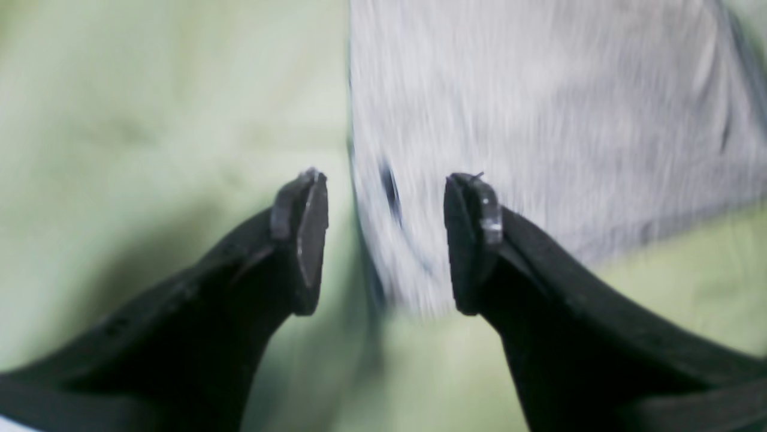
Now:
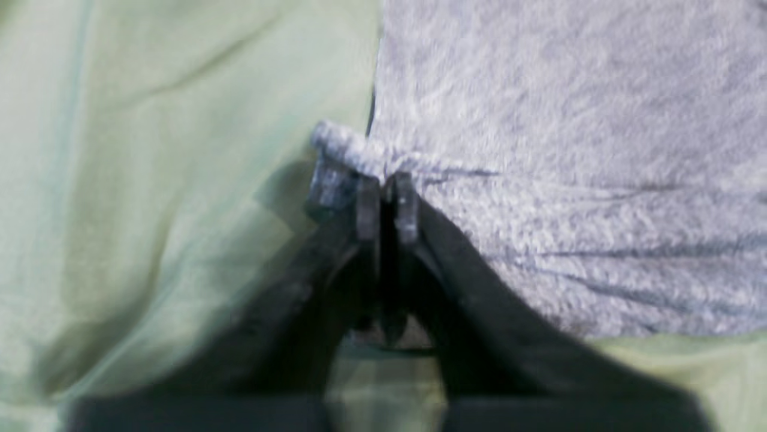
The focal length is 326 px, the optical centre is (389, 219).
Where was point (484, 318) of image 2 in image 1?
on the gripper
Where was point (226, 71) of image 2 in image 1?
out of view
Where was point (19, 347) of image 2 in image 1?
[87, 59]
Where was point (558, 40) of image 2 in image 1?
out of view
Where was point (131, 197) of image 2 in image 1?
out of view
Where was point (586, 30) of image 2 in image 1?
out of view
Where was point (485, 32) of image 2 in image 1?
out of view
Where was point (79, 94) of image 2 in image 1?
out of view
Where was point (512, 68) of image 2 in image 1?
out of view
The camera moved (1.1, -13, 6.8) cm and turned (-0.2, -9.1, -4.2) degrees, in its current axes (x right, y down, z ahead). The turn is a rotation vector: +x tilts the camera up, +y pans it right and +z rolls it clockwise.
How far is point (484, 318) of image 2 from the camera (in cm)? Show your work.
Match in image 1: it moves with the camera, so can't triangulate
Estimated depth ≈ 6.0 cm
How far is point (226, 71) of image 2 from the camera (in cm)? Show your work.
Match in image 1: out of view, so can't triangulate
Estimated depth ≈ 13.3 cm
